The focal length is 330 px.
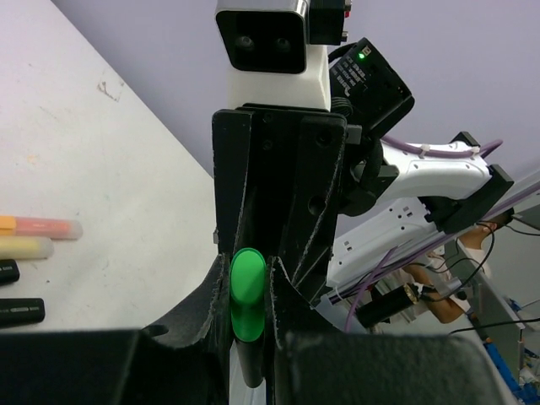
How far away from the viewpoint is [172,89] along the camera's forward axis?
74.5cm

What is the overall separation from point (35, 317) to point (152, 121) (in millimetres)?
488

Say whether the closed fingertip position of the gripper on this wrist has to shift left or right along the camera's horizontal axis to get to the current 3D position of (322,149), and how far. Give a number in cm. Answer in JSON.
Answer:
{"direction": "right", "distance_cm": 3.1}

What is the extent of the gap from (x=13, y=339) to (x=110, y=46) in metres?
0.845

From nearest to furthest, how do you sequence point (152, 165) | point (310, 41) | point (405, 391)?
point (405, 391)
point (310, 41)
point (152, 165)

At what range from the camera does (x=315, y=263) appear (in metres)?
0.186

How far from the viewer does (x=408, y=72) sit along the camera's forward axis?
649 millimetres

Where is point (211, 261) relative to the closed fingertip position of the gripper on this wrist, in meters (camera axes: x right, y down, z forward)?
(-0.107, 0.076, 0.443)

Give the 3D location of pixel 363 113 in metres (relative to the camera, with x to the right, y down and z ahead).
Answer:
(0.062, -0.064, 0.231)

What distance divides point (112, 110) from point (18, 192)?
0.290m

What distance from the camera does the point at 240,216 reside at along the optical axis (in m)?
0.165

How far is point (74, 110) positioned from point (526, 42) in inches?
31.76

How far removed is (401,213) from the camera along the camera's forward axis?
1.639 ft

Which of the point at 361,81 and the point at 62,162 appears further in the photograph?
the point at 62,162

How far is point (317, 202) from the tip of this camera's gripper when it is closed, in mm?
43

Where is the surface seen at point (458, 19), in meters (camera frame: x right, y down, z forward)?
(0.341, -0.344, 0.605)

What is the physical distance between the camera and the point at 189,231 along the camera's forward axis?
589 millimetres

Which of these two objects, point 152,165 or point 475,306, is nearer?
point 152,165

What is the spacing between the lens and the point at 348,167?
0.276 m

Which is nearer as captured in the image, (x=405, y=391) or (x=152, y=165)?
(x=405, y=391)

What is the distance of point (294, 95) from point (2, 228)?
322 mm

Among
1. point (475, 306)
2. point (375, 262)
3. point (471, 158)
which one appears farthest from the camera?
point (475, 306)

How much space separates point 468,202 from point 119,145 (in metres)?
0.550

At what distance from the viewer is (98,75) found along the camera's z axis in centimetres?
63.2

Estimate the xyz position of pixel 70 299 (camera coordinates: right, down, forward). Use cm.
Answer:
(-21.9, 10.1, 34.9)

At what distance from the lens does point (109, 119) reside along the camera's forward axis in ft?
1.908

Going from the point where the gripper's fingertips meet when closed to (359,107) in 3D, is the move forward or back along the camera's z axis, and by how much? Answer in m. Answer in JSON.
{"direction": "forward", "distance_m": 0.082}
